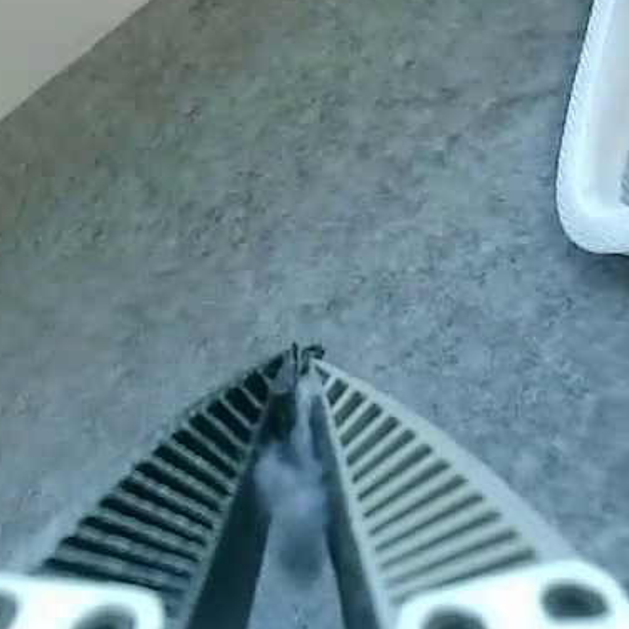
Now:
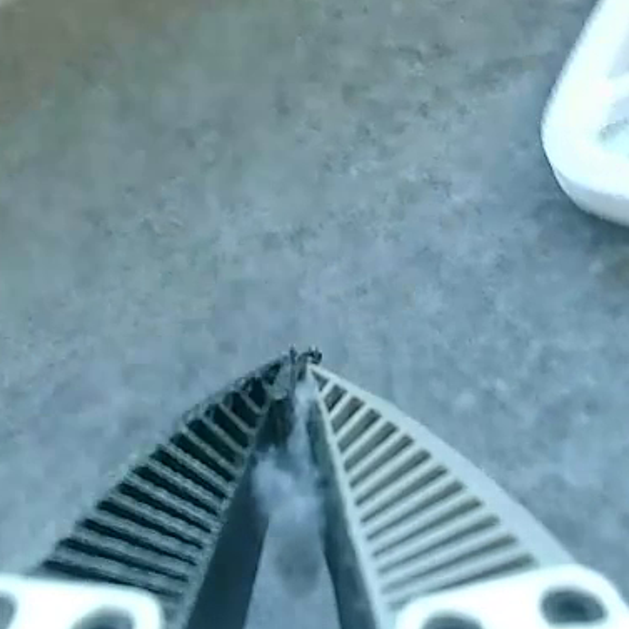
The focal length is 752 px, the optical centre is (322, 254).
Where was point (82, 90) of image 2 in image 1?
[108, 182]
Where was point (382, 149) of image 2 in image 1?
[405, 206]
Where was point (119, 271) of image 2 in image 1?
[164, 362]
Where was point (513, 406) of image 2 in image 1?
[575, 465]
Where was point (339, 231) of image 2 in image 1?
[373, 296]
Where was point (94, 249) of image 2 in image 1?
[138, 342]
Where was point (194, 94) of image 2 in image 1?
[213, 171]
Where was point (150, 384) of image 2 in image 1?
hidden
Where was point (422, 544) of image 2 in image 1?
on the gripper
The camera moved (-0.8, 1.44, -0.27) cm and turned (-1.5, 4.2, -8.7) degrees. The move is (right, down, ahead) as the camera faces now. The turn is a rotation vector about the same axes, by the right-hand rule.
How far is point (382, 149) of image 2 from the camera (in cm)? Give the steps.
Same point in image 1: (405, 206)
Lens distortion: small
Without the rotation = (405, 206) rotated by (1.5, -4.2, 8.7) degrees = (358, 195)
Disparity in y = 195 − 149 = 46 px
Pixels from centre = 195 − 254 = -59 px
Depth = (focal length × move down − pixels from centre × move ahead) / disparity = (752 × 1.44 − (-59) × (-0.27)) / 46 = (1082.88 − 15.93) / 46 = 1066.95 / 46 = 23.2 cm
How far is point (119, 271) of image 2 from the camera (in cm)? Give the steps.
Same point in image 1: (164, 362)
Lens distortion: small
Without the rotation = (164, 362) rotated by (1.5, -4.2, 8.7) degrees = (93, 314)
Disparity in y = 314 − 271 = 43 px
Pixels from centre = 314 − 254 = 60 px
Depth = (focal length × move down − pixels from centre × move ahead) / disparity = (752 × 1.44 − 60 × (-0.27)) / 43 = (1082.88 − (-16.2)) / 43 = 1099.08 / 43 = 25.6 cm
